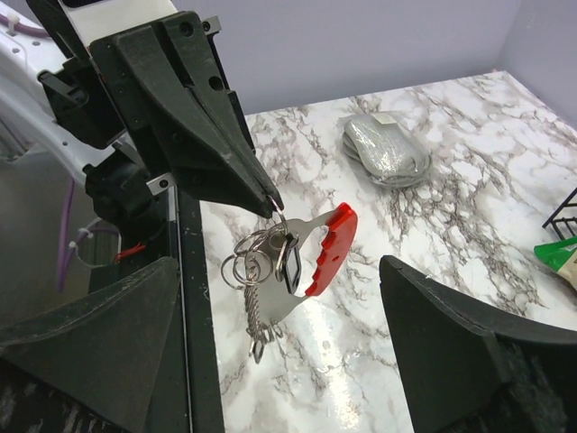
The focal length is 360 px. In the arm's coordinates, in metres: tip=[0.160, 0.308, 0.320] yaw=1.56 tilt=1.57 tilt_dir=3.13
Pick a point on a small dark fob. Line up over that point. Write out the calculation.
Small dark fob: pixel (290, 262)
Where the gripper would land: (290, 416)
Error right in the picture ≈ 0.006 m
Error up in the picture ≈ 0.028 m
Picture right, in the arm's axes = (cos(yaw), sin(yaw)) = (cos(1.56), sin(1.56)) = (0.011, 1.000)
Picture up, in the arm's axes = (-sin(yaw), cos(yaw)) = (-1.000, 0.011)
Move = error right × picture right + error up × picture up = 0.006 × (0.011, 1.000) + 0.028 × (-1.000, 0.011) = (-0.028, 0.006) m
New position = tip + move = (0.160, 0.308) + (-0.028, 0.006) = (0.132, 0.314) m
Distance to move = √((-0.028)² + 0.006²) = 0.029 m
Lined up before the move (within 0.02 m)? 0.029 ≥ 0.02, so no
